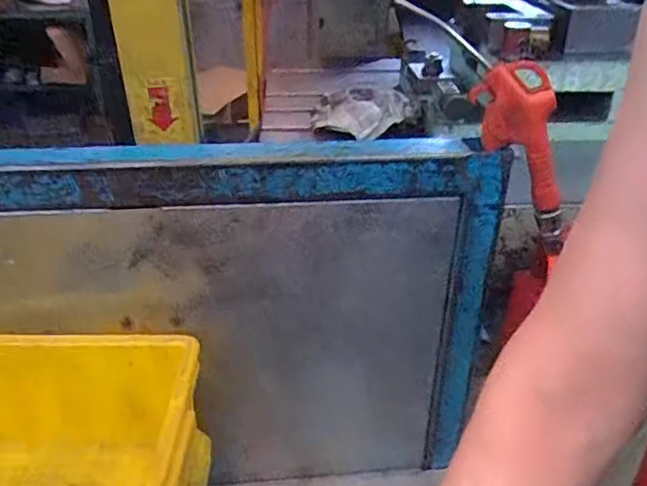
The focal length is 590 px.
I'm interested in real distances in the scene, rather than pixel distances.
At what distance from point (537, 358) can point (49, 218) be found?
388 millimetres

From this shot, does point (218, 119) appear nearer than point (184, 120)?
No

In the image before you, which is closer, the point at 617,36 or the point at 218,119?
the point at 617,36

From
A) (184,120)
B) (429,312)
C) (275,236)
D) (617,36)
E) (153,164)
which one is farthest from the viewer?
(617,36)

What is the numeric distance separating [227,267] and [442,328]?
0.755ft

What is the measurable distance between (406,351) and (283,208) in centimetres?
21.8

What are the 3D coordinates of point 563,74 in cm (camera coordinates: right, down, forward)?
(36.9, -25.8, 90.0)

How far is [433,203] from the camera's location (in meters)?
0.52

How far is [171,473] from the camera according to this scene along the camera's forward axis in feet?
1.31

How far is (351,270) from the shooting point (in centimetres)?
55.1

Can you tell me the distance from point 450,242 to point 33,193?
1.184 ft

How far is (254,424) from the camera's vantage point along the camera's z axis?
635 mm

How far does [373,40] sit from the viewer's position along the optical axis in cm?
156.0

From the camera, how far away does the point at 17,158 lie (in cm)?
46.4

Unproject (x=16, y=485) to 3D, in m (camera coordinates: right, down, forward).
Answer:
(-0.274, 0.216, 0.523)

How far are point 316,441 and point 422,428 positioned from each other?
120 millimetres

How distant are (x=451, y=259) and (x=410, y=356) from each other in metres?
0.13

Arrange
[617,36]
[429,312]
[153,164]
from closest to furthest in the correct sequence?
1. [153,164]
2. [429,312]
3. [617,36]

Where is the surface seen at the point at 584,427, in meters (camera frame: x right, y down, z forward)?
(0.139, 0.098, 0.312)

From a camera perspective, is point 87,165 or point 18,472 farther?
point 18,472

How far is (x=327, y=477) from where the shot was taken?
27.11 inches

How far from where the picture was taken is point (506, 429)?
324mm

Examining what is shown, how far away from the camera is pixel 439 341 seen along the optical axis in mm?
610
